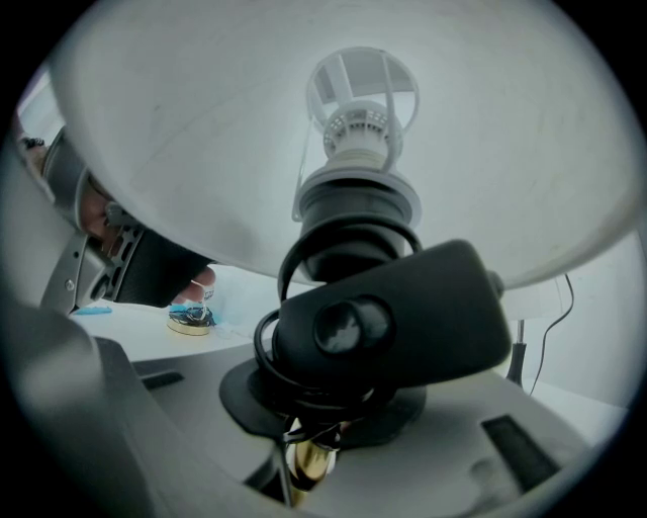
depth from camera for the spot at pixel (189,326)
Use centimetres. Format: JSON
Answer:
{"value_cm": 34.7}
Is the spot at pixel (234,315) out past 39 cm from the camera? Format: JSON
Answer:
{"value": true}
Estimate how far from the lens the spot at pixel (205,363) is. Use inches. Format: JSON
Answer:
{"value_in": 9.8}
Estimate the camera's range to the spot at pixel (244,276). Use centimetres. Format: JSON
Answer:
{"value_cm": 61.8}
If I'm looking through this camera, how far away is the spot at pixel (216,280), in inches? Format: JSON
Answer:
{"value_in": 23.0}
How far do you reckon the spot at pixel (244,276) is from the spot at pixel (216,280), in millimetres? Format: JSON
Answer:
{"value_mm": 127}
